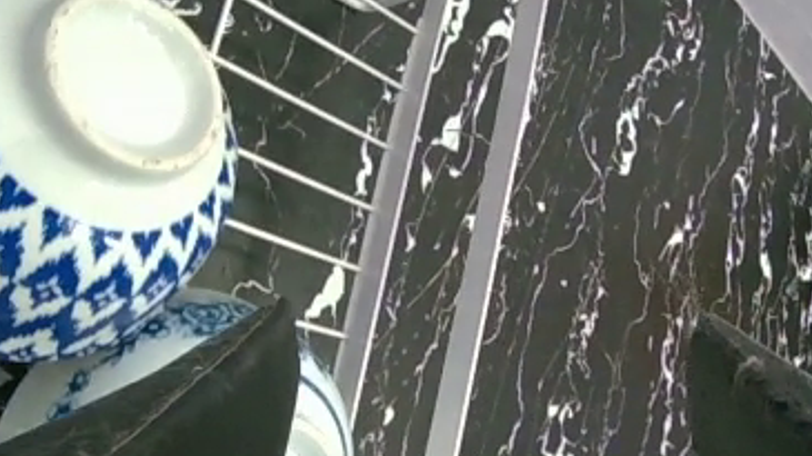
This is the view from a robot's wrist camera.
The gap between the jaw tips and the blue-patterned bowl at (x=21, y=143) is about 11.9 cm.
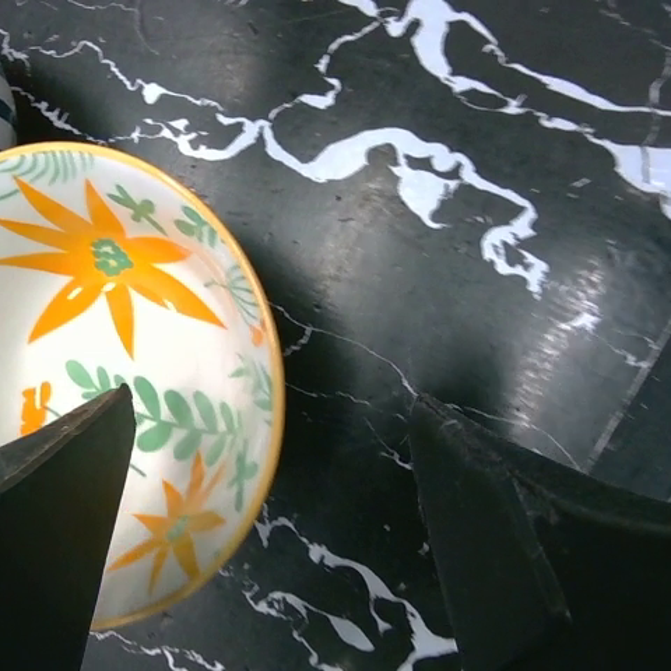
The gap between the jaw tips and the yellow leaf-patterned bowl at (x=59, y=276) is about 8.1 cm.
